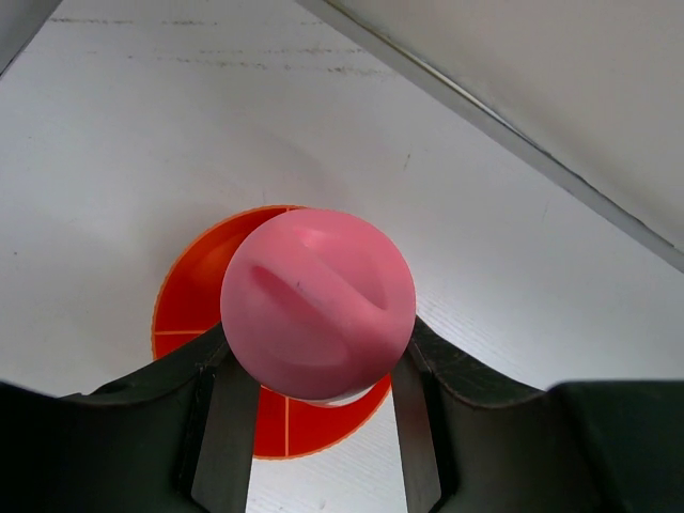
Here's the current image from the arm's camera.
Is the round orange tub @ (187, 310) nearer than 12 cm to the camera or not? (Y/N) N
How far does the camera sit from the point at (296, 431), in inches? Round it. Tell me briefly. The point at (296, 431) is at a depth of 10 in.
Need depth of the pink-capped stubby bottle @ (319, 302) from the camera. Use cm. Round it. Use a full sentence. In this image, the depth of the pink-capped stubby bottle @ (319, 302) is roughly 9 cm.
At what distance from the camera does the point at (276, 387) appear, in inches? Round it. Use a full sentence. In camera coordinates, the point at (276, 387) has a depth of 4 in.
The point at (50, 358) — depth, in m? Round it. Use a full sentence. Looking through the camera, the point at (50, 358) is about 0.30 m away.
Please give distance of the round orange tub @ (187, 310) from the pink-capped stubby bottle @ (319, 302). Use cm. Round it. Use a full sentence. In the real scene, the round orange tub @ (187, 310) and the pink-capped stubby bottle @ (319, 302) are separated by 17 cm, point to point.
